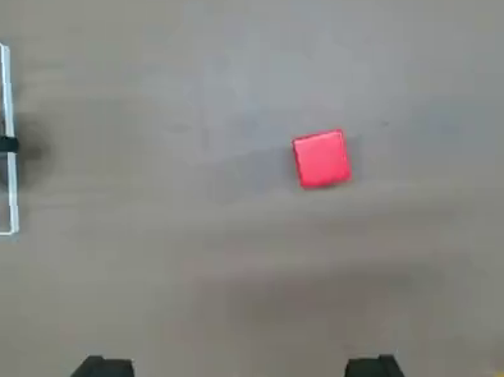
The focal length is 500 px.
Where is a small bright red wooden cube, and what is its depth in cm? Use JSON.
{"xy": [322, 160], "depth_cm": 48.5}
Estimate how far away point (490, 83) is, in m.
0.57
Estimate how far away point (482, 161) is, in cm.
58.5
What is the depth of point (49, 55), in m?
0.58
